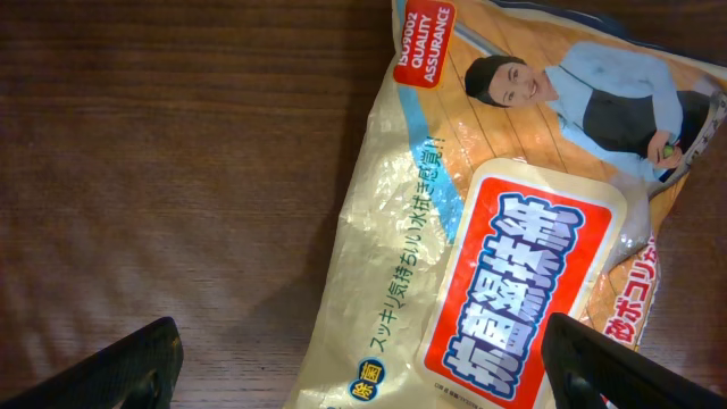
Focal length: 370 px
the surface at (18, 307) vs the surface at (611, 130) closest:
surface at (611, 130)
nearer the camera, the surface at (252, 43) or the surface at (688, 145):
surface at (688, 145)
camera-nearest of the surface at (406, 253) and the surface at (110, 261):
surface at (406, 253)
